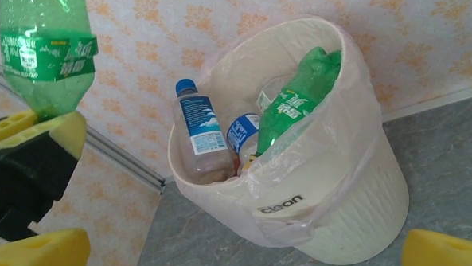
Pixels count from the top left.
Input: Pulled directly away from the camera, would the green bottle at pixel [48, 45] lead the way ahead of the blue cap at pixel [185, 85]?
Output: No
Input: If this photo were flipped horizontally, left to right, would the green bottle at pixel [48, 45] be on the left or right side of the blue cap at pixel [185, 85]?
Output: Right
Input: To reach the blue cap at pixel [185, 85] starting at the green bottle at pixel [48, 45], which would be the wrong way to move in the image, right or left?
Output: Left
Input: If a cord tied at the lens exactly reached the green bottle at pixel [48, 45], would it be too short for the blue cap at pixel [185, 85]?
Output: Yes
